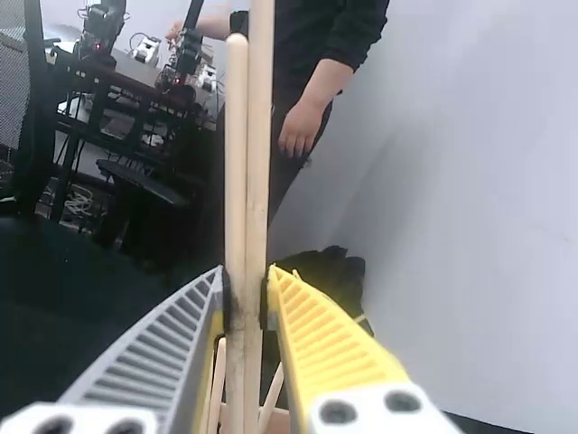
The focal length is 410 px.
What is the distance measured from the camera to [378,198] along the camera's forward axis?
1.354 meters

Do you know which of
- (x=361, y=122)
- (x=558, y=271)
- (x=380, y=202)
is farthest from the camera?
(x=361, y=122)

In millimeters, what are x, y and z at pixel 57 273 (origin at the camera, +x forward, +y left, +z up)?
(695, 373, -104)

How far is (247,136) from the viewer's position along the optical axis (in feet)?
0.397

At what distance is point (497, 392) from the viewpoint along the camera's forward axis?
30.04 inches

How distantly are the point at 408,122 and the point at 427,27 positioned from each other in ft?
1.185

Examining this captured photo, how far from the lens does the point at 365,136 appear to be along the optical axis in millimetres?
1553

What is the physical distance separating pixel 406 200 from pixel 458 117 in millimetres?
265

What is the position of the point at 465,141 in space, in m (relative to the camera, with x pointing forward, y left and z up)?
(1.085, -0.491, 0.185)

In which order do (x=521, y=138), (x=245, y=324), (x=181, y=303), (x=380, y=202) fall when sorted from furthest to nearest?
(x=380, y=202), (x=521, y=138), (x=245, y=324), (x=181, y=303)

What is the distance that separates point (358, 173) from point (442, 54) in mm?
470

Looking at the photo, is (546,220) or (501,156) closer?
(546,220)

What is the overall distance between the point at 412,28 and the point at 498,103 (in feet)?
2.018

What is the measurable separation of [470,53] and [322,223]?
2.515ft

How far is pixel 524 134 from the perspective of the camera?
92.2cm

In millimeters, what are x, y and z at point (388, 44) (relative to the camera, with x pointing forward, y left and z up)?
(1609, -428, 651)

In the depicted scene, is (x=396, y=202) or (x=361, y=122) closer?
(x=396, y=202)

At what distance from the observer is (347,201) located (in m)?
1.525

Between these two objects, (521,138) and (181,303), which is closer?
(181,303)

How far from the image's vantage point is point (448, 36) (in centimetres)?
129.7

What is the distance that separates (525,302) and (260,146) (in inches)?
32.56

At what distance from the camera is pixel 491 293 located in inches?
33.61

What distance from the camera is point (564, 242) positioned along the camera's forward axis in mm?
746
